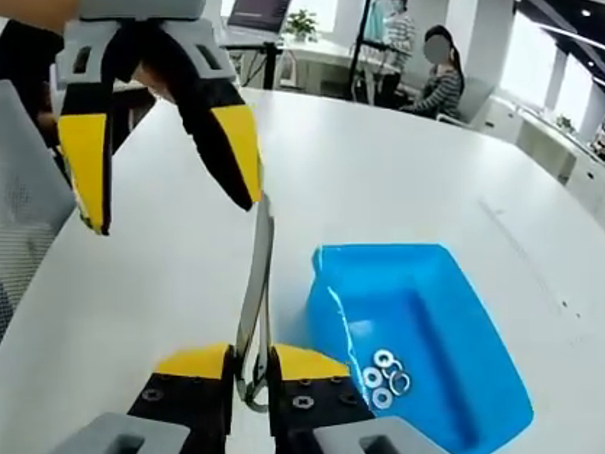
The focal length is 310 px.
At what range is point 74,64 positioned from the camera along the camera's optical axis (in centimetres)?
9.5

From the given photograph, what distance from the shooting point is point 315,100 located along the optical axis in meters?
0.720

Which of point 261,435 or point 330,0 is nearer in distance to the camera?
point 261,435

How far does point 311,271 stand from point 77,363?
0.654 ft

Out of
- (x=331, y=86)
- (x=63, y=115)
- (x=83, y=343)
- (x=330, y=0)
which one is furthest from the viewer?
(x=330, y=0)

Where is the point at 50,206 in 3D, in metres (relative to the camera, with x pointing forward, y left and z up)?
(0.234, 0.254, 0.017)

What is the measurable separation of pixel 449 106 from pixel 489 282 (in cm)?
199.3

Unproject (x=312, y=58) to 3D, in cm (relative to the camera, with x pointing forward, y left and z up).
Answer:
(197.0, -10.9, 120.0)

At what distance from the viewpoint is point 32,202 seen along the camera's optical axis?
8.39 inches

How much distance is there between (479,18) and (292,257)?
14.829 ft

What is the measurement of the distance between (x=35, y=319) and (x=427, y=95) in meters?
2.282

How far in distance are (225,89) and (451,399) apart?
9.97 inches

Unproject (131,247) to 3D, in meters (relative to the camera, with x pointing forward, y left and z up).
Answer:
(0.237, 0.148, -0.020)

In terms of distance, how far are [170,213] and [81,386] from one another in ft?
0.621

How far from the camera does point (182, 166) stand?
35.8cm

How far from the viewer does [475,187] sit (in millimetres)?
498

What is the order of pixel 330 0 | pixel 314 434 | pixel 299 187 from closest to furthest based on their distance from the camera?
pixel 314 434, pixel 299 187, pixel 330 0

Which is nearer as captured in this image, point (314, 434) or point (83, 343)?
point (314, 434)

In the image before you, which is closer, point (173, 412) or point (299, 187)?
point (173, 412)

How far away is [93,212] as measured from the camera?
8.4cm

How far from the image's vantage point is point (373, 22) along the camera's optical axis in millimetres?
1606

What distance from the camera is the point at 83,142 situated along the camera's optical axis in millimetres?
87

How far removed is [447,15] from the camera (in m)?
3.378
